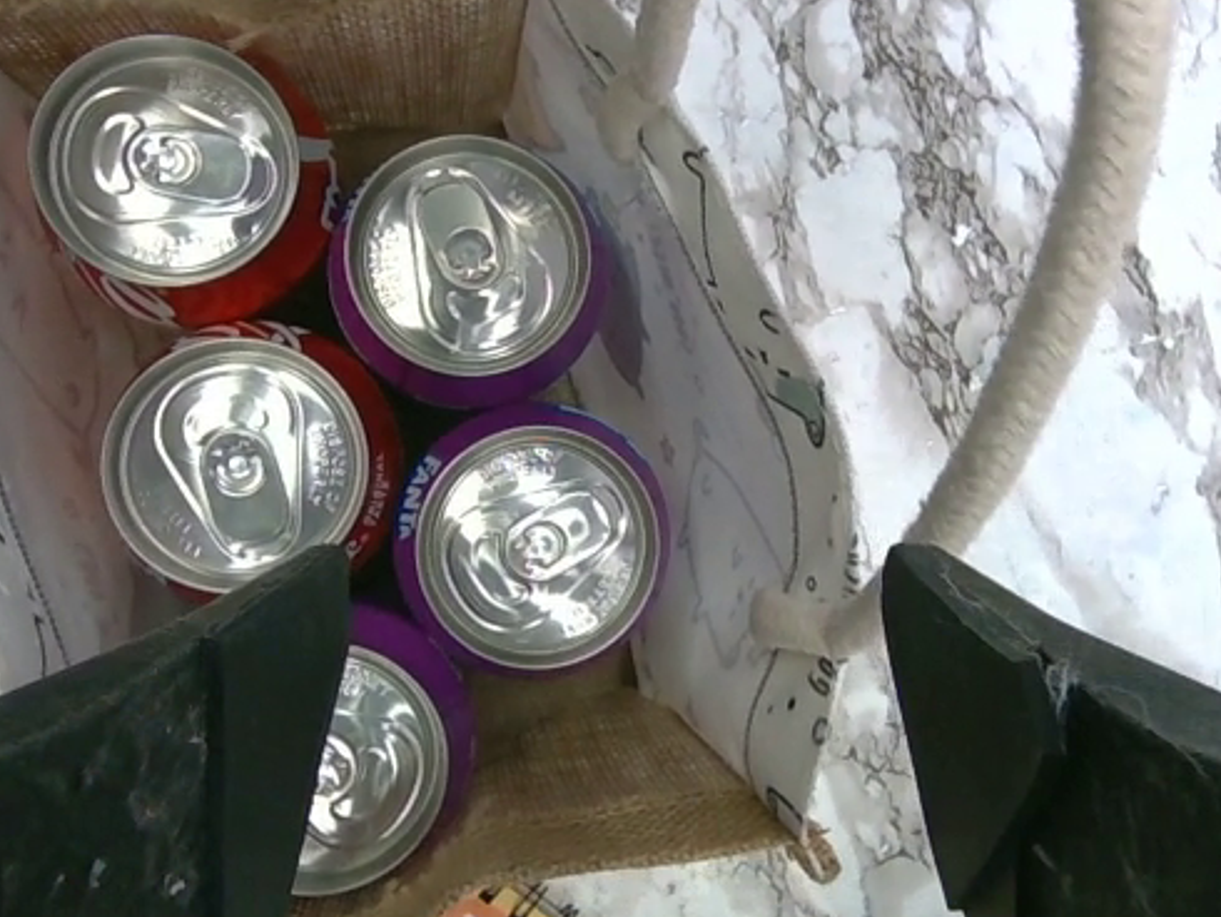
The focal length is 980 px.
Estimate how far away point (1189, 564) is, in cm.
37.8
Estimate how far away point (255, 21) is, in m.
0.201
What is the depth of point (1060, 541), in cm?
36.8
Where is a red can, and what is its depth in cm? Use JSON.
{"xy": [185, 175], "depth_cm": 20.6}
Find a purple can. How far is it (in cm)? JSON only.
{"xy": [467, 272], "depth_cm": 21.8}
